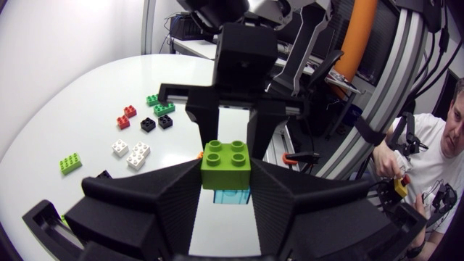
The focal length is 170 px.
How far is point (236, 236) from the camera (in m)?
0.247
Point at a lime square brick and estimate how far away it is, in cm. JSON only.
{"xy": [226, 167], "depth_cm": 9.9}
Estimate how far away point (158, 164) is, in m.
0.344
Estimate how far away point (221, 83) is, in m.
0.150
